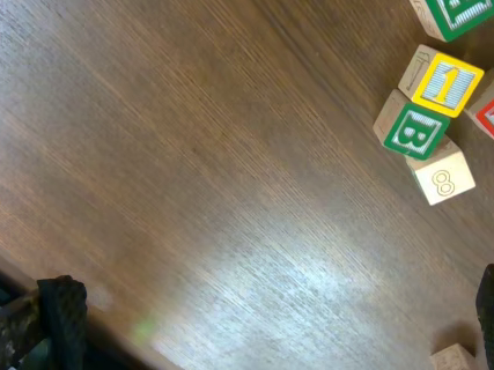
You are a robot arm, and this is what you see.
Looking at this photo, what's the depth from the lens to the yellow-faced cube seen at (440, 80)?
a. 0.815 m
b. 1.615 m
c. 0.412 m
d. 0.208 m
d.

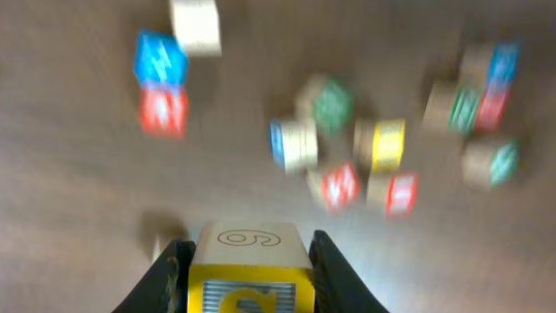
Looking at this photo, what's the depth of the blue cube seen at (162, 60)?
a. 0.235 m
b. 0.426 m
a.

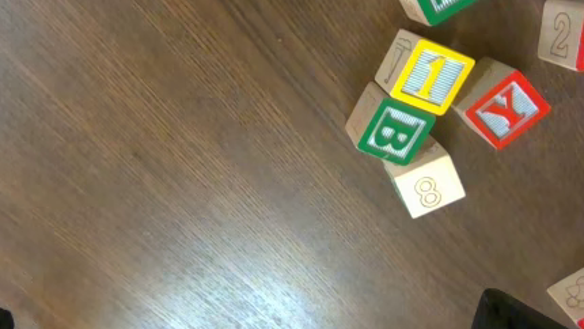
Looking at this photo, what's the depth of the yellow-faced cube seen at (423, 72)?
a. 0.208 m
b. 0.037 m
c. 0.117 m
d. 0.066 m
a.

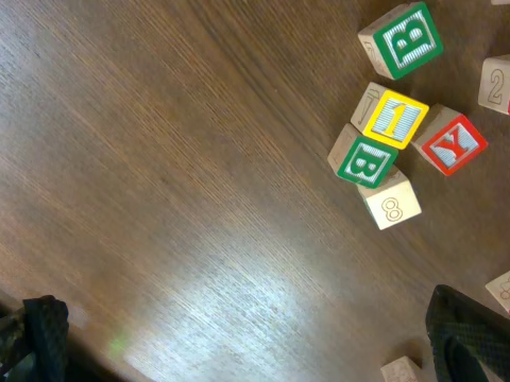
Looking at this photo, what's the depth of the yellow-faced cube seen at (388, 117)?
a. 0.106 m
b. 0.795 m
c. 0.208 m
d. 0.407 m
c.

